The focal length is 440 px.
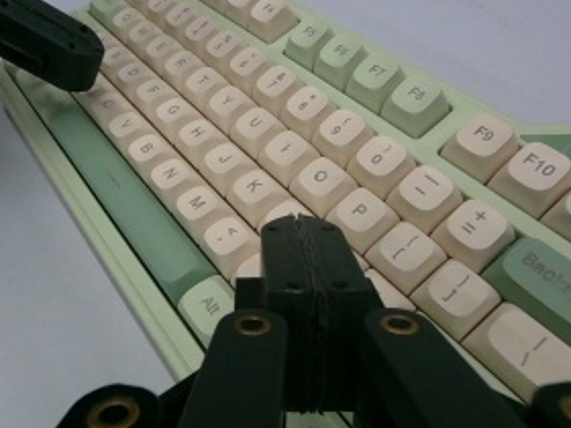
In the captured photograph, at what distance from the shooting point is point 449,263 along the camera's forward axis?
128 millimetres

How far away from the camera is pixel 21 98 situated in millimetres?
212

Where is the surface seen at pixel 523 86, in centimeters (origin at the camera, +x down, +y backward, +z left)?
(-5.7, -20.5, -10.6)

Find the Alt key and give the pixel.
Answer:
(211, 304)

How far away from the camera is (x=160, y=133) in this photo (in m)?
0.186

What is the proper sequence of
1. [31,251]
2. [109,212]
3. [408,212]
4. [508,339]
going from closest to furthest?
[508,339]
[408,212]
[109,212]
[31,251]

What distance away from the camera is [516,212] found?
0.455 ft

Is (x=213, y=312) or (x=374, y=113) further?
(x=374, y=113)

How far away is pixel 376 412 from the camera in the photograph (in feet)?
0.213

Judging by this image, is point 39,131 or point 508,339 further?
point 39,131

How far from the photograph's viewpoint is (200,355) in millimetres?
127

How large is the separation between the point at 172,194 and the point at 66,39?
0.241 feet

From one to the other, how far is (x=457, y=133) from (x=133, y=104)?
0.447 ft

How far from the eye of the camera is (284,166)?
15.8cm

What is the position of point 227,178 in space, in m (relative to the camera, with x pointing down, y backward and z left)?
(-0.013, -0.160, 0.021)

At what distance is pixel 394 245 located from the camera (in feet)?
0.440

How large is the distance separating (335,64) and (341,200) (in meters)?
0.062

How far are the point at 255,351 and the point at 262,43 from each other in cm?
17.2
